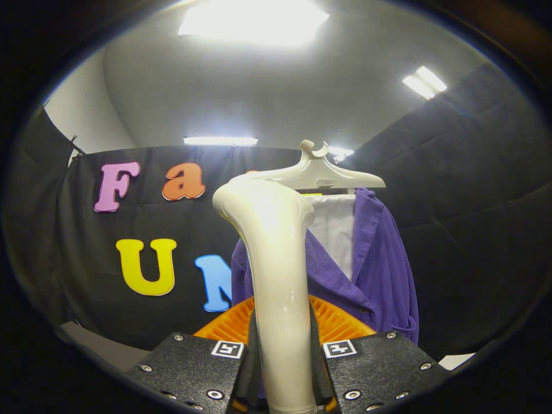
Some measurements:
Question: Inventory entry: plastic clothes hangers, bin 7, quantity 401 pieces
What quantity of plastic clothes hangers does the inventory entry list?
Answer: The entry lists 401 pieces.

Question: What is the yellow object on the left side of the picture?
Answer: It is a yellow letter U on the black backdrop.

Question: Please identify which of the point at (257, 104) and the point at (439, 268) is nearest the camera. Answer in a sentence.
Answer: The point at (439, 268) is in front.

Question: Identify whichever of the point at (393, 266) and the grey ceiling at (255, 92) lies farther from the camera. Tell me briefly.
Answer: The grey ceiling at (255, 92), by depth.

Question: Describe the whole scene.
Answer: A fisheye view from a gripper shows a glossy cream-coloured hanger held in front of the camera, with a purple garment hanging on another pale hanger just beyond it. Colourful letters are attached to a black curtain behind them. Bright rectangular lights shine from the ceiling above.

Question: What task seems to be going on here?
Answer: Handling clothes hangers with a gripper.

